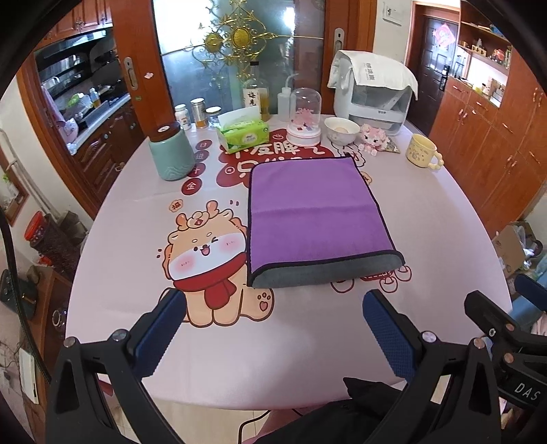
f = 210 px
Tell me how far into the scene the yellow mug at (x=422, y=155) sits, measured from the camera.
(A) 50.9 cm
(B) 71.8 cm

(A) 50.9 cm

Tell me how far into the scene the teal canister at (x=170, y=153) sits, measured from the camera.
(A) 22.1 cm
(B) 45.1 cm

(B) 45.1 cm

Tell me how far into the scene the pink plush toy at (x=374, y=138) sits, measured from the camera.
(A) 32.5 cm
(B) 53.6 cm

(B) 53.6 cm

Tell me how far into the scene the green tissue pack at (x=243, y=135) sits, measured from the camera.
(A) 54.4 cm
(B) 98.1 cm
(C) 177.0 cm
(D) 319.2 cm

(A) 54.4 cm

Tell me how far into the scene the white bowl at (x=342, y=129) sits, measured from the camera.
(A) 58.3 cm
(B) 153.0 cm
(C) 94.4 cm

(A) 58.3 cm

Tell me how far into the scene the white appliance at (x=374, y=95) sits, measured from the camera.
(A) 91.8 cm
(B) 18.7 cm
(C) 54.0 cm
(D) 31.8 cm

(C) 54.0 cm

